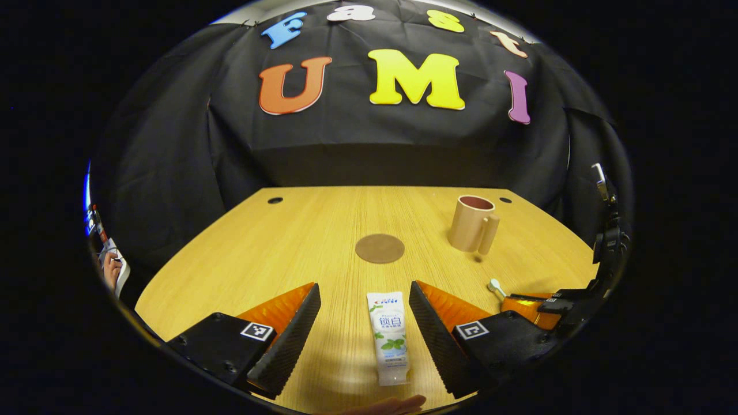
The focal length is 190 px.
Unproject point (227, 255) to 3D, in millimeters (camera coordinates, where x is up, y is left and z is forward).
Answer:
(-100, 268, 273)

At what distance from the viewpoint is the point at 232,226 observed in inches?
14.84

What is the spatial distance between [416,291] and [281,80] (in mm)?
781

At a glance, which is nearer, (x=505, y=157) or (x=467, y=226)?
(x=467, y=226)

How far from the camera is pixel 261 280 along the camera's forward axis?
8.99 inches

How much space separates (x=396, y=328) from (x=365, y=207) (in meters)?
0.36

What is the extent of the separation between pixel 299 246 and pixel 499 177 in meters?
0.79

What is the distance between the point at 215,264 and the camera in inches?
9.58

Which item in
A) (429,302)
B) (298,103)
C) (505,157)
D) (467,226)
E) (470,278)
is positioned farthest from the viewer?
(505,157)

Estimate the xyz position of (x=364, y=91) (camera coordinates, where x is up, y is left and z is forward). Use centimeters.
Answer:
(45.8, 0.4, 50.7)

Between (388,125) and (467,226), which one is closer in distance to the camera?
(467,226)

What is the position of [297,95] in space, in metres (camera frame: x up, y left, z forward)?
(0.459, 0.240, 0.497)

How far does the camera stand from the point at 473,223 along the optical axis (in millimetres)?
265

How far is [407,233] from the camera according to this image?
0.36 metres

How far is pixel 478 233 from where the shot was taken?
0.27 metres

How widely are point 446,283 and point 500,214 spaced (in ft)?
1.21

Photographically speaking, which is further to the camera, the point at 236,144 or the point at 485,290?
the point at 236,144

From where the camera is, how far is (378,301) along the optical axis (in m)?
0.20

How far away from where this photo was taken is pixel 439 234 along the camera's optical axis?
13.84 inches

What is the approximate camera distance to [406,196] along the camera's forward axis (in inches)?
21.61

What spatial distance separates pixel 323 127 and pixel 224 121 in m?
0.42

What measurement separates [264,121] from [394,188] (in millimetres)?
554

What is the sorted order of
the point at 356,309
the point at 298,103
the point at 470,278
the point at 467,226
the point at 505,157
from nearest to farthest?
the point at 356,309 < the point at 470,278 < the point at 467,226 < the point at 298,103 < the point at 505,157
